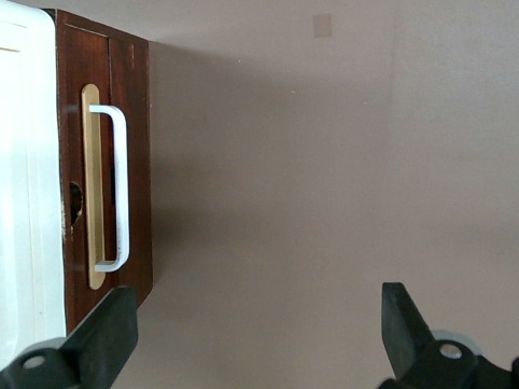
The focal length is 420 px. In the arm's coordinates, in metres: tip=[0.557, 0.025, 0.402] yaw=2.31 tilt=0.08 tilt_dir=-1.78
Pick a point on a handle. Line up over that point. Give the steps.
Handle: pixel (122, 189)
Spot straight below the gripper: (290, 145)
Gap right in the picture ≈ -0.176 m
Gap up in the picture ≈ -0.030 m
Picture right, in the arm's axes = (cos(yaw), sin(yaw)) = (cos(2.31), sin(2.31)) = (-0.674, 0.739)
Picture up, in the arm's axes = (-sin(yaw), cos(yaw)) = (-0.739, -0.674)
Move = gap right × picture right + gap up × picture up = -0.176 × (-0.674, 0.739) + (-0.030) × (-0.739, -0.674) = (0.141, -0.110) m
Target = tip + move = (0.557, 0.025) + (0.141, -0.110) = (0.698, -0.085) m
Length of the move = √(0.141² + (-0.110)²) = 0.179 m
Lined up already (within 0.02 m)? 0.179 ≥ 0.02, so no
